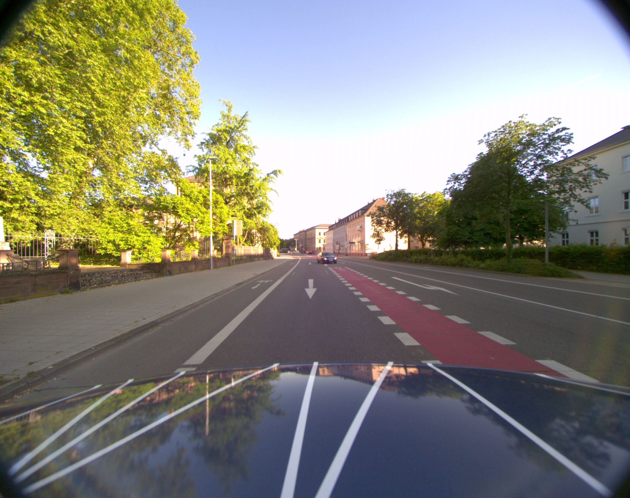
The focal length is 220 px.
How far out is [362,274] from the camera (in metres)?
14.5

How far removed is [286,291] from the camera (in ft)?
29.7

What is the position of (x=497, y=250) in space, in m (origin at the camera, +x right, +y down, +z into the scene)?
(17.93, -0.07, 21.93)

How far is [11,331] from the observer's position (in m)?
4.49

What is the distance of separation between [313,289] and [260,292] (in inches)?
85.0

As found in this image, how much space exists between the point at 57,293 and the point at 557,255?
27688mm

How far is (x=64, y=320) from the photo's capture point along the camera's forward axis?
516 cm

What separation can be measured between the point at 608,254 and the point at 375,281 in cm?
1524

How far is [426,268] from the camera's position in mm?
19430

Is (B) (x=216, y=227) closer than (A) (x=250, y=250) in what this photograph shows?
Yes

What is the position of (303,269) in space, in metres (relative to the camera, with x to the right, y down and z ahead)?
(-1.16, 1.60, 19.69)

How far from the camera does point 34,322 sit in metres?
4.97

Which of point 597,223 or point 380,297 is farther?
point 597,223

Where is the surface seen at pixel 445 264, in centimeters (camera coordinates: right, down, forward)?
(1191, 117, 2040)

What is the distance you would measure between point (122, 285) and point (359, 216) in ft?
201

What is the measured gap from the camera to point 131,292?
8445 millimetres

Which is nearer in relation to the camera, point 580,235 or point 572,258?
point 572,258

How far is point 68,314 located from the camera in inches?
221

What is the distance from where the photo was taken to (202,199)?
16.9 m

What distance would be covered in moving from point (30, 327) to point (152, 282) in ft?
21.1

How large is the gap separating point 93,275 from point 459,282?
16.8 meters

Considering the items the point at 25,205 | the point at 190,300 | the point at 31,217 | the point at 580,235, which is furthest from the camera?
the point at 580,235

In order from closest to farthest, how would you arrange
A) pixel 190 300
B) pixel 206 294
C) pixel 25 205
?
1. pixel 190 300
2. pixel 206 294
3. pixel 25 205
